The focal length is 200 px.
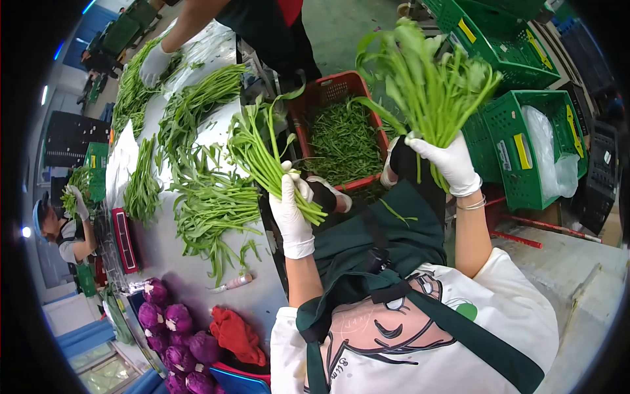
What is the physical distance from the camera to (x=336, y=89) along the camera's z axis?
3.479 feet

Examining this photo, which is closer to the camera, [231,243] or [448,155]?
[448,155]

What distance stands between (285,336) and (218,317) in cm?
31.3

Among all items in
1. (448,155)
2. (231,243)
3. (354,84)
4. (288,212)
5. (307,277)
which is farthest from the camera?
(354,84)

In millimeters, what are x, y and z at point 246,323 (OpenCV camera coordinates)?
(-237, 353, 462)

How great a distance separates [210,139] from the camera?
451 mm

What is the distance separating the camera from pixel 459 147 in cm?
23.1

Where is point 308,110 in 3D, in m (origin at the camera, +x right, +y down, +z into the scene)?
(-0.125, -0.521, 1.089)

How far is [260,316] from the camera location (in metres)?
0.452

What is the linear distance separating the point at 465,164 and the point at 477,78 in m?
0.127

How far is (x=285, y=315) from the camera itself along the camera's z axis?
0.328m

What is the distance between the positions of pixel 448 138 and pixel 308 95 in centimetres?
99.8

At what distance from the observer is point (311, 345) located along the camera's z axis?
0.769 ft

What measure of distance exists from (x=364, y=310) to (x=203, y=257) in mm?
469

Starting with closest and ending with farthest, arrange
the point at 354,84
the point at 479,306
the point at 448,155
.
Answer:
the point at 479,306 < the point at 448,155 < the point at 354,84

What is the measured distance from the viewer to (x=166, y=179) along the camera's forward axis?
492mm

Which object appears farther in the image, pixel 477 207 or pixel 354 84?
pixel 354 84

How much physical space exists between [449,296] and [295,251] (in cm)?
23.6

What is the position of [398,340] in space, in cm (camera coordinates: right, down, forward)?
(8.0, 16.4, 18.4)

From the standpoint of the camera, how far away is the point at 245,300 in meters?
0.465

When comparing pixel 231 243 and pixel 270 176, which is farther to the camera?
pixel 231 243

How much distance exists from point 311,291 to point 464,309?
25.8cm

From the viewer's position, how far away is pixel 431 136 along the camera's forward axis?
0.249m
